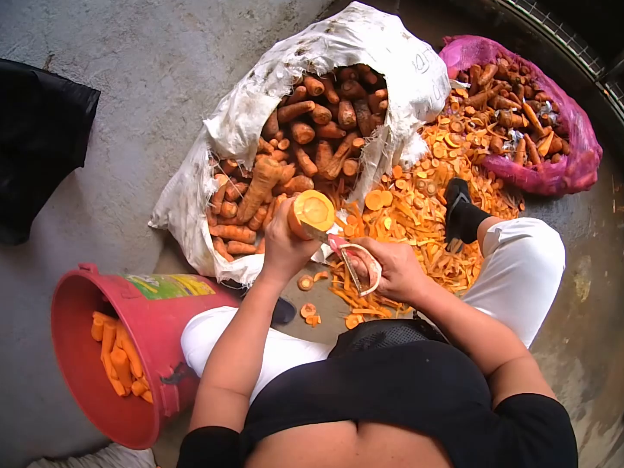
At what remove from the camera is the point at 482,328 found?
11.74 inches

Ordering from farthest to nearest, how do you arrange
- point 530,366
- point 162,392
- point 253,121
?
point 253,121 → point 162,392 → point 530,366

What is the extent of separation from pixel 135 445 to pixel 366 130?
0.998 m

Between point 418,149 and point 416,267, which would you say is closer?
point 416,267

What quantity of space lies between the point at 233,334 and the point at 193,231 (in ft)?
1.694

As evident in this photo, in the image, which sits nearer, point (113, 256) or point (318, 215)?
point (318, 215)

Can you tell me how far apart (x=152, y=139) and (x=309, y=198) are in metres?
0.594

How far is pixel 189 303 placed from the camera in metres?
0.600

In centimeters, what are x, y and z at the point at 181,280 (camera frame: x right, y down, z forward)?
(-36.9, 12.8, 67.6)

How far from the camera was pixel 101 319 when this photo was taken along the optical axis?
1.829 feet

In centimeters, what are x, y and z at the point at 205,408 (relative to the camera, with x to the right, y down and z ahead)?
(-14.5, 23.2, 27.9)

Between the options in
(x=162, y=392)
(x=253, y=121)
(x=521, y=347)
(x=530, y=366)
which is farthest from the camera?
(x=253, y=121)

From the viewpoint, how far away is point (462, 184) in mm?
716

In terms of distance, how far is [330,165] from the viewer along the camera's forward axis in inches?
29.69

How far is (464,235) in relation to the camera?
700 millimetres

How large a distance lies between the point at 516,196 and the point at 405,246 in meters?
0.770

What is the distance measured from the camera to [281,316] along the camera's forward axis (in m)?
0.829

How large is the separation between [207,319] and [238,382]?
0.127 meters

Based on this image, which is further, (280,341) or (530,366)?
(280,341)

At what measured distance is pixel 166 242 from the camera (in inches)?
36.85

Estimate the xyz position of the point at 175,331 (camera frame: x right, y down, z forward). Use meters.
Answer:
(-0.294, 0.204, 0.486)

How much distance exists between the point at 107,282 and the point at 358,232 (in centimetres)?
65.9

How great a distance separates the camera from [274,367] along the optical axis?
1.315 feet
